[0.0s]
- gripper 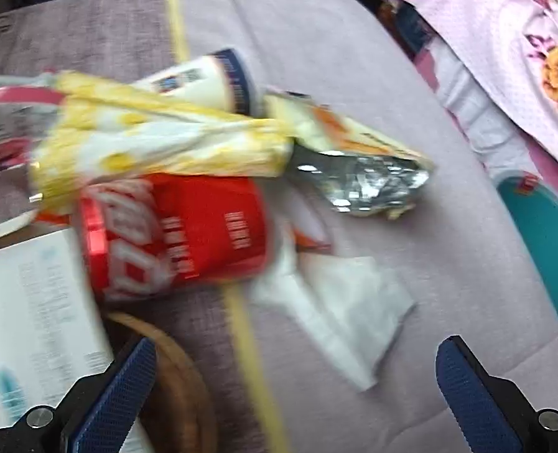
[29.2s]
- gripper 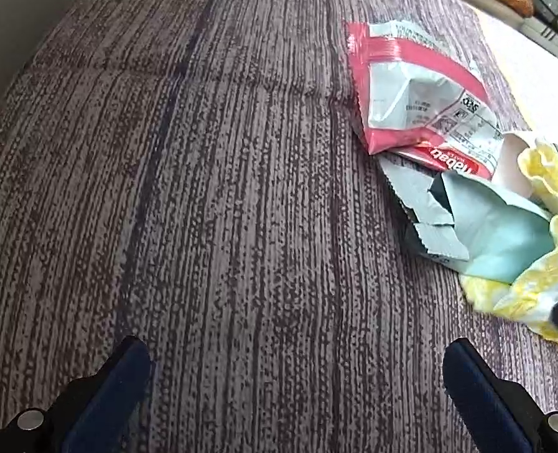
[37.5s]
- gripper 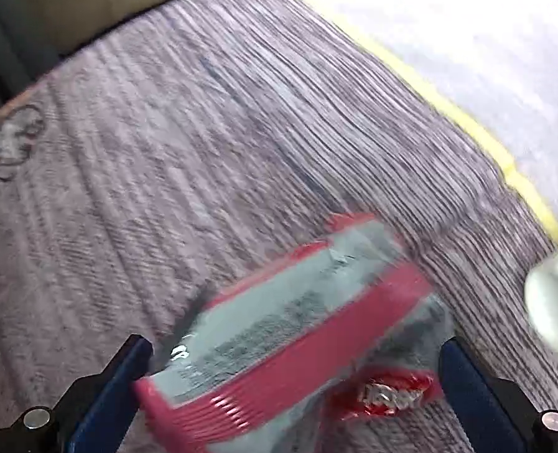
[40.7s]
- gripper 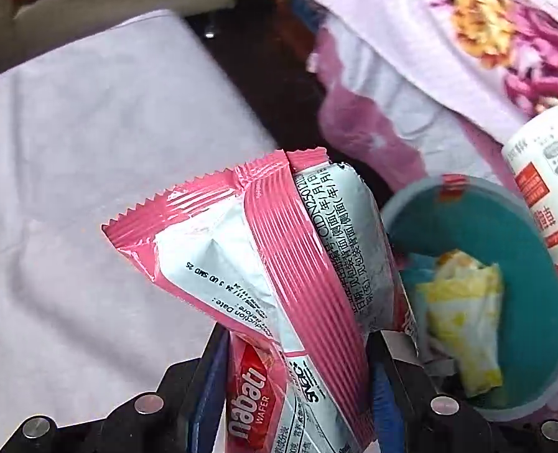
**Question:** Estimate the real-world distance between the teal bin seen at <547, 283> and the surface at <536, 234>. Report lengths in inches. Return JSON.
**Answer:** {"result_in": 2.1}

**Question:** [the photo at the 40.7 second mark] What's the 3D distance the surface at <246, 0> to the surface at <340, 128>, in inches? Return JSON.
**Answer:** {"result_in": 37.5}

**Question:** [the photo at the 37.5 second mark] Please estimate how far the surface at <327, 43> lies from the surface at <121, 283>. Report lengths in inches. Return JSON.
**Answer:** {"result_in": 6.3}

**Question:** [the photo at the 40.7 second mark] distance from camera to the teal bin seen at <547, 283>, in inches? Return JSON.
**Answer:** {"result_in": 13.1}

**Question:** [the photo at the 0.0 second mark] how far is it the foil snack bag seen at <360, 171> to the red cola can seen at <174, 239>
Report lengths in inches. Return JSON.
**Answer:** {"result_in": 4.5}

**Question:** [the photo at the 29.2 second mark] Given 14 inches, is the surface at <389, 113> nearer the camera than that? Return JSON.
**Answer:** {"result": true}

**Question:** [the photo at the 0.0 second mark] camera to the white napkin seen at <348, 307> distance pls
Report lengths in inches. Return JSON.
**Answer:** {"result_in": 8.1}

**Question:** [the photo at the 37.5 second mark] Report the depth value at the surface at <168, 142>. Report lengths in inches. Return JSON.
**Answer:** {"result_in": 6.7}

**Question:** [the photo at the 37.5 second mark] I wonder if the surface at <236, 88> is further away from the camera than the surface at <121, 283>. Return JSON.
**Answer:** {"result": true}

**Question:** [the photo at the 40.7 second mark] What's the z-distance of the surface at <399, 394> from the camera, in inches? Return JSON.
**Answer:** {"result_in": 3.0}

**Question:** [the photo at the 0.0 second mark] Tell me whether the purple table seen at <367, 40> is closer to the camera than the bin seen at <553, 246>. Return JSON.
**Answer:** {"result": true}

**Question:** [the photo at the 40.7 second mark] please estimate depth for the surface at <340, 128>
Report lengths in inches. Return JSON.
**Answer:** {"result_in": 26.2}

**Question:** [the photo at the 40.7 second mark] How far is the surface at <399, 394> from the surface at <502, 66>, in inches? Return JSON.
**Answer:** {"result_in": 15.7}

